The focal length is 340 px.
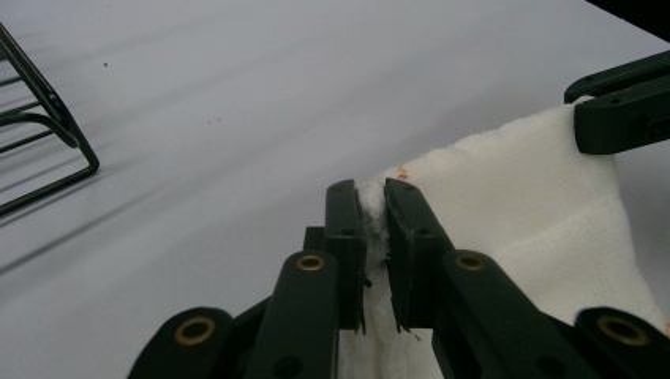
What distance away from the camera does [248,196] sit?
0.173 meters

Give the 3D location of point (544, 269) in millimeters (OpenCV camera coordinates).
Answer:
(63, 24, 103)

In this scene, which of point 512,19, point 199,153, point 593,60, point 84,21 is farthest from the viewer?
point 512,19

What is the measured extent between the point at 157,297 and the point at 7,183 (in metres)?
0.093

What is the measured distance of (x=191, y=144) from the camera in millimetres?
186

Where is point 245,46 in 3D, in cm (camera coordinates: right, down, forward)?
(-6.4, -10.2, 24.2)

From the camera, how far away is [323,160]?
19.4 centimetres

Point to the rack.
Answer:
(40, 119)

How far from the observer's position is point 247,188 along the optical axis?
17.5 cm

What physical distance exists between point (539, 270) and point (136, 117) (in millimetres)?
204

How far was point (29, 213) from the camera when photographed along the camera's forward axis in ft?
0.493

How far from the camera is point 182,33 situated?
23.9 cm

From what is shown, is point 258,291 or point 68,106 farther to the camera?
point 68,106

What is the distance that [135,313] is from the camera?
13.4cm

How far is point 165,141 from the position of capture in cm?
18.4

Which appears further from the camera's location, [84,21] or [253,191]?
[84,21]

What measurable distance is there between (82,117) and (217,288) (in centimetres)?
12.5

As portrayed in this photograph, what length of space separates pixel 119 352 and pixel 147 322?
0.042ft
